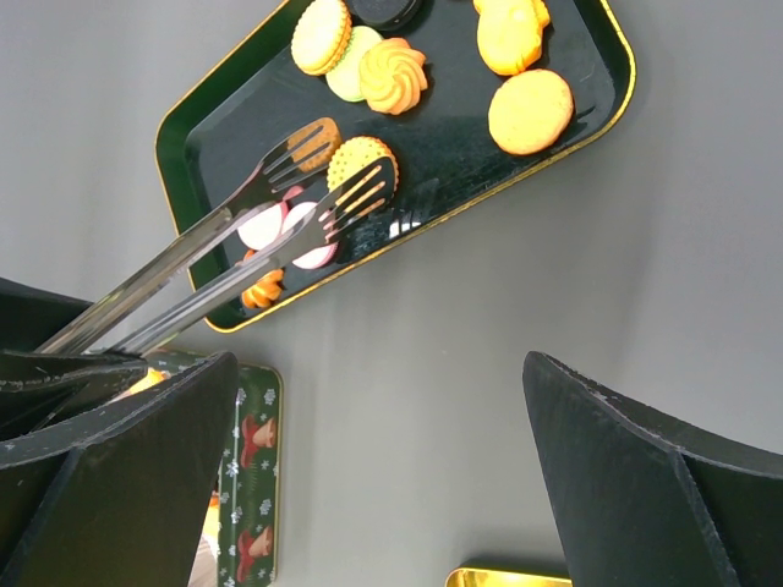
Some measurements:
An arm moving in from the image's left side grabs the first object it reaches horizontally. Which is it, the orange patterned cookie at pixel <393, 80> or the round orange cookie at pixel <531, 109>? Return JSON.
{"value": "the orange patterned cookie"}
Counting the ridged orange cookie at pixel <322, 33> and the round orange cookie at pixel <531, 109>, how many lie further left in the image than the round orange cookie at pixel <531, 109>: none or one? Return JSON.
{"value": "one"}
